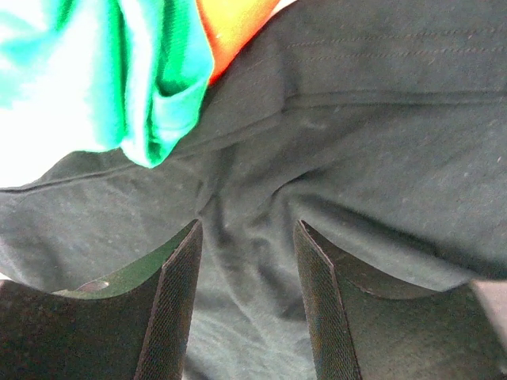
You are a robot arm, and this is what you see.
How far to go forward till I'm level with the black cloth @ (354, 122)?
Roughly 1.3 in
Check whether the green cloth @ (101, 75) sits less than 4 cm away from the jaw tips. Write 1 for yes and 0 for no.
0
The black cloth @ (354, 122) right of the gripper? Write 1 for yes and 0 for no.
1
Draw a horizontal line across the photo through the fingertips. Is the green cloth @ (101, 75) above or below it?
Above
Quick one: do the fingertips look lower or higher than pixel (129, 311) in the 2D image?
Higher
